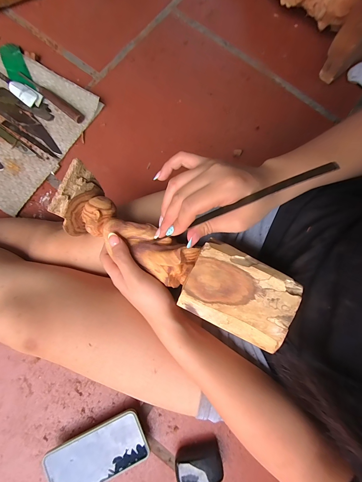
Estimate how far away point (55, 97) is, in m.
0.508
